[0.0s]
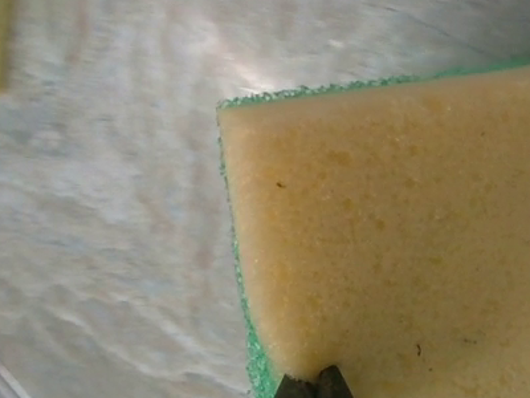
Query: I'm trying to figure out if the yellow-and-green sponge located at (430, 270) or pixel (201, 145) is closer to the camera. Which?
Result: The yellow-and-green sponge located at (430, 270)
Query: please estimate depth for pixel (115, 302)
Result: 216 mm
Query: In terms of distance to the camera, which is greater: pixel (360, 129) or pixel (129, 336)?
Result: Pixel (129, 336)
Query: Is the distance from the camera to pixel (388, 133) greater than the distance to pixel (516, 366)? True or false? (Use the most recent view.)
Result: False
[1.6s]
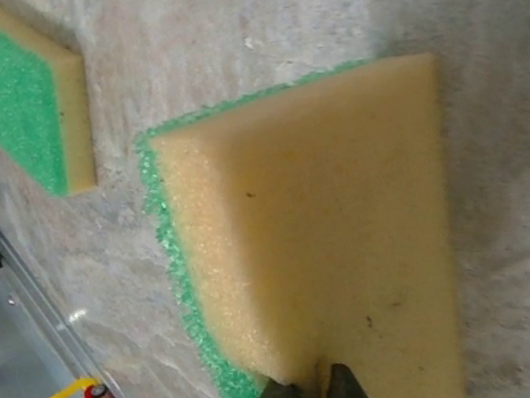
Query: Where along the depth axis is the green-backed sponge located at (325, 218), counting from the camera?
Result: 83 mm
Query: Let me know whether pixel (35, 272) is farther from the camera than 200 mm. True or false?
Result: True
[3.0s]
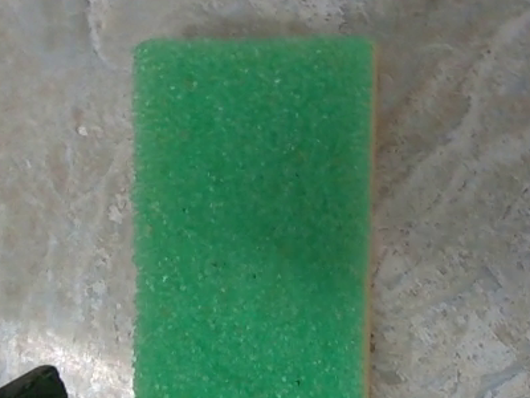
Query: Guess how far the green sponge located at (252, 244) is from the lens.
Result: 147 mm
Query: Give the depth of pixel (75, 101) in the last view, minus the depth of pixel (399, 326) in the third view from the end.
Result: 88 mm
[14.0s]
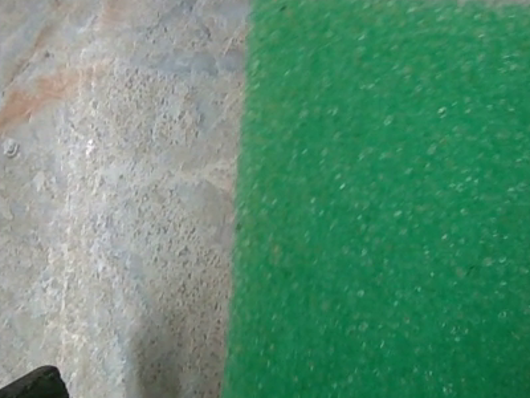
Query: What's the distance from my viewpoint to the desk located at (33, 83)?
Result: 123 mm
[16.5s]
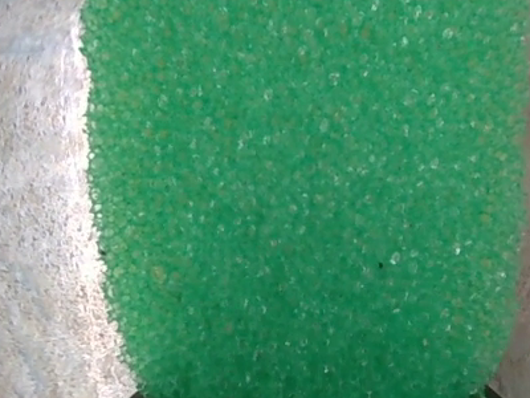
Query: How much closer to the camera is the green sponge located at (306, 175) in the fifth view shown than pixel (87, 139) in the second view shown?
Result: 168 mm
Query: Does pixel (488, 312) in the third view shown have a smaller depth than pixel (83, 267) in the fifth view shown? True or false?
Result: False
